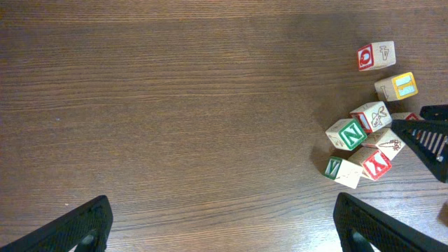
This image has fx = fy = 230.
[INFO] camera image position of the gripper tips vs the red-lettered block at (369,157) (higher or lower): lower
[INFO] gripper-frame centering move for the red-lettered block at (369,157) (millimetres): 184 to the right, 90 down
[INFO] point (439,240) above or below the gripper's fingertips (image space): below
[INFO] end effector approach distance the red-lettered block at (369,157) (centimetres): 17
